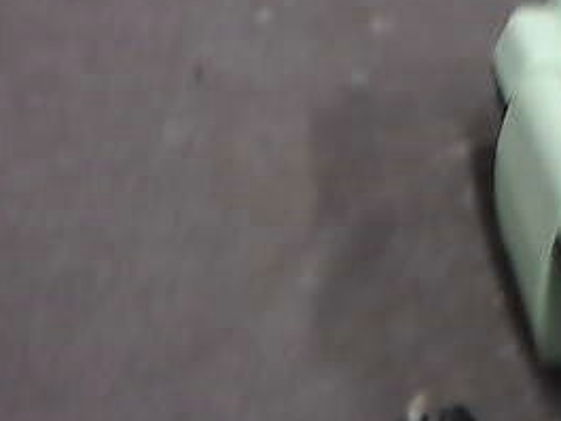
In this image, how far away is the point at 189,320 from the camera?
1.025 ft

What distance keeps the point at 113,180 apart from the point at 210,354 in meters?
0.102

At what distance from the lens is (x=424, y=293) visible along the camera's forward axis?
33.0 cm

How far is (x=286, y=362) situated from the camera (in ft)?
0.976

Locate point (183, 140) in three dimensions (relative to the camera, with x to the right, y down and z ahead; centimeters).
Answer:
(-3.9, -2.9, 40.5)

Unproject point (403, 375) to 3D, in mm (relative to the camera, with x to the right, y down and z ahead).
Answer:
(38, 51, 295)

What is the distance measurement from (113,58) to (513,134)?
21.1cm

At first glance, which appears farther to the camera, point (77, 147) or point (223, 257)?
point (77, 147)

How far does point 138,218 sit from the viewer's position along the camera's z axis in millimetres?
357

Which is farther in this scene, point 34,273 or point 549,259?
point 34,273

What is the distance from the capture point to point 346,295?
32.7 centimetres

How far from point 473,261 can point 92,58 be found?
8.31 inches

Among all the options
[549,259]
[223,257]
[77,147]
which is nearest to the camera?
[549,259]

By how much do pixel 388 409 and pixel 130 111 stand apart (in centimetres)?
19.7

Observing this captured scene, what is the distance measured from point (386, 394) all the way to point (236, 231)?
9.4 centimetres

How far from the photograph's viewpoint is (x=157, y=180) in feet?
1.240

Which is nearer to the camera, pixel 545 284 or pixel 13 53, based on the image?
pixel 545 284

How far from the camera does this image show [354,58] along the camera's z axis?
1.591 ft

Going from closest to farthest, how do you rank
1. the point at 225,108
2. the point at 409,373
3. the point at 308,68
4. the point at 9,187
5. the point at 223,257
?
the point at 409,373 < the point at 223,257 < the point at 9,187 < the point at 225,108 < the point at 308,68

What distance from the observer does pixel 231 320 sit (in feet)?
1.029

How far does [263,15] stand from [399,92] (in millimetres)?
102

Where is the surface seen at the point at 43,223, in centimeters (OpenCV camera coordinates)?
(-8.0, 0.4, 35.1)

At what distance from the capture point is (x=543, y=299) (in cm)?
28.3
